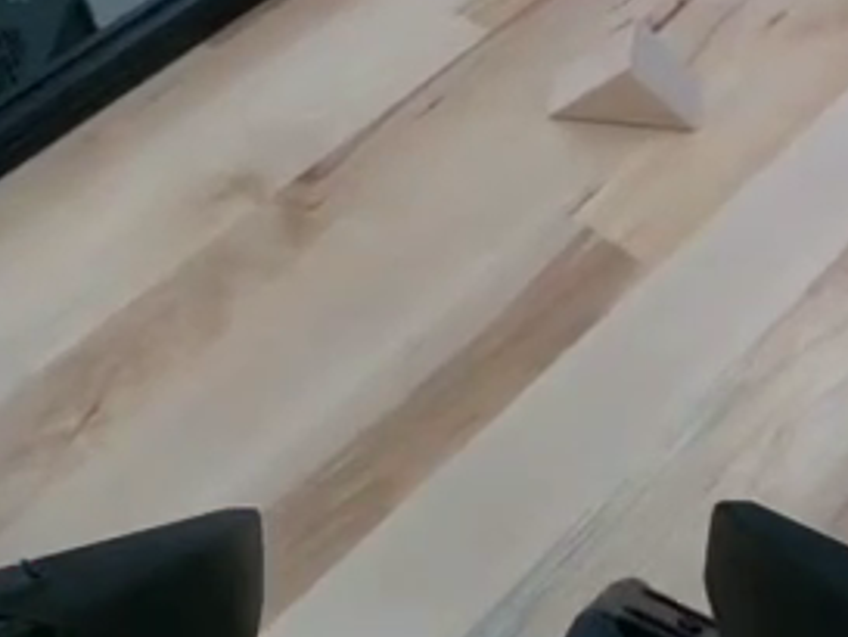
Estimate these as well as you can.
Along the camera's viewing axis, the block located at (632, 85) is 379 mm out.
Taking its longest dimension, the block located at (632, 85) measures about 49 mm.
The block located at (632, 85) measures 34 mm across.
